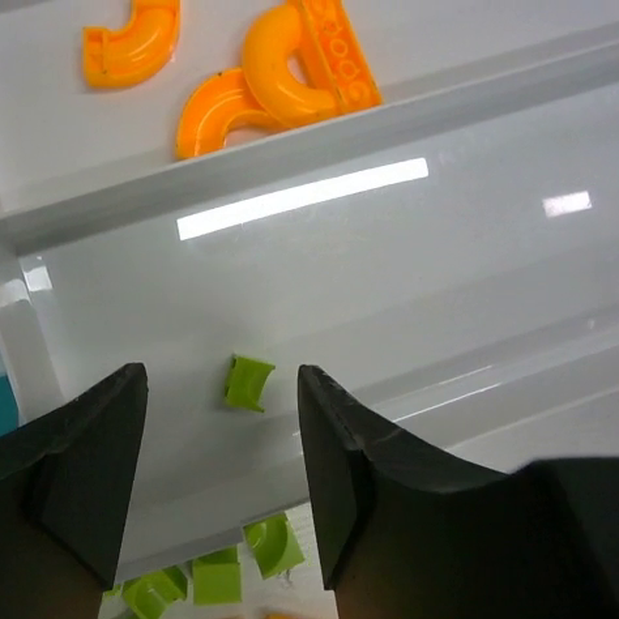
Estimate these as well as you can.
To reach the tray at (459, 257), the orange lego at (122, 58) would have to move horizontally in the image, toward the right.
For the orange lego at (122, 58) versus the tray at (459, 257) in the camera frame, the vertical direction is up.
